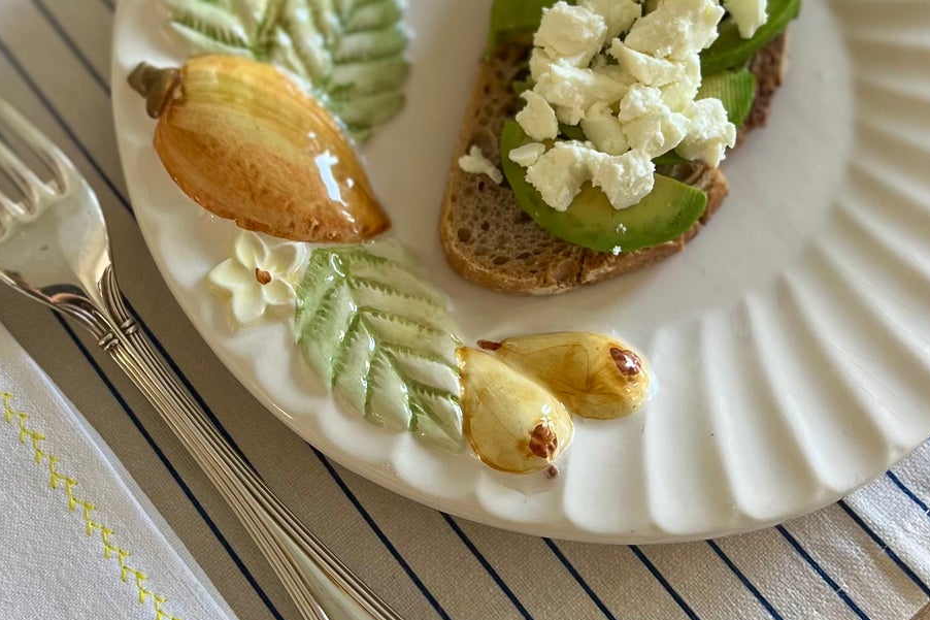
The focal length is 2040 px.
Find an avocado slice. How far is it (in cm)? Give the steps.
Location: (600, 213)
Endpoints: (506, 181), (691, 227)
Apparent span = sqrt((691 - 506)^2 + (227 - 181)^2) = 191 px
Actual span: about 4.1 cm
Depth = focal length * actual span / apparent span = 2040 * 4.1 / 191 = 43.8 cm
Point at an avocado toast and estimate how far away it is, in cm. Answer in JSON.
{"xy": [502, 84], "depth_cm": 46.1}
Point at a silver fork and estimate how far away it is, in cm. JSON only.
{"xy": [335, 605], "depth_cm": 42.3}
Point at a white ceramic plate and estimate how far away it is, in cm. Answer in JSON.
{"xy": [812, 195], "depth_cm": 46.0}
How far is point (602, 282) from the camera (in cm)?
44.8
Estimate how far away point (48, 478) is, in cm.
42.4
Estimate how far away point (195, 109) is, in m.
0.44
